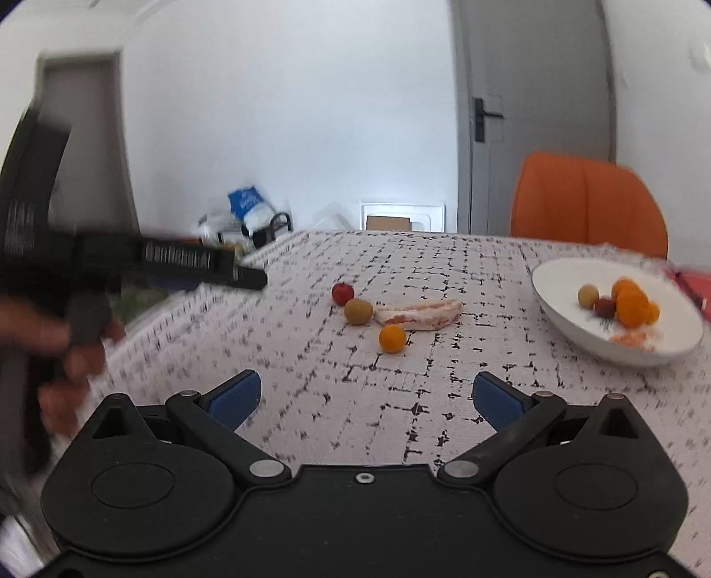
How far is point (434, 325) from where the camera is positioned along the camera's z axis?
0.30 meters

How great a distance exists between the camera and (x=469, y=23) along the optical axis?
121.3cm

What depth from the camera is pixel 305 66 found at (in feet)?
5.13

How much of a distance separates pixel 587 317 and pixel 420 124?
156.1cm

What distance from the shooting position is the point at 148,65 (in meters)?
1.72

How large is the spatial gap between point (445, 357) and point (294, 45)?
2.00 m

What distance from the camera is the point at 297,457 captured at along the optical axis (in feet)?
0.60

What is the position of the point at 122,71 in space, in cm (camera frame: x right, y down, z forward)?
(-196.6, -180.2, 167.3)

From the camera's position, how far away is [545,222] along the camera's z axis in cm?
69.0

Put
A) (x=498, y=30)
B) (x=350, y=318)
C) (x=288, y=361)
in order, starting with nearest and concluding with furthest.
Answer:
(x=288, y=361)
(x=350, y=318)
(x=498, y=30)

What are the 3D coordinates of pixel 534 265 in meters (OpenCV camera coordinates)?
(0.235, -0.038, 0.417)

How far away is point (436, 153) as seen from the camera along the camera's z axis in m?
1.60

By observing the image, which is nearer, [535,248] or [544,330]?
[544,330]

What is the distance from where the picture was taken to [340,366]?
0.873ft

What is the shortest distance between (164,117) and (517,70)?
7.805ft

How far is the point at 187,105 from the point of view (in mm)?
1833

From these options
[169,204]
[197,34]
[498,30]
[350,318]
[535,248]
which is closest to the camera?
[350,318]

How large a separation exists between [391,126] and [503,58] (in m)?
0.72

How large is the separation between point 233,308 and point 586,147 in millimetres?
1788

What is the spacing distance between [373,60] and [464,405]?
1817 millimetres

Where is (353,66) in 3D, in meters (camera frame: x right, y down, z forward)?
(-0.060, -1.237, 1.501)

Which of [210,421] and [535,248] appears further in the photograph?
[535,248]

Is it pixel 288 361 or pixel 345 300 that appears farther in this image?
pixel 345 300
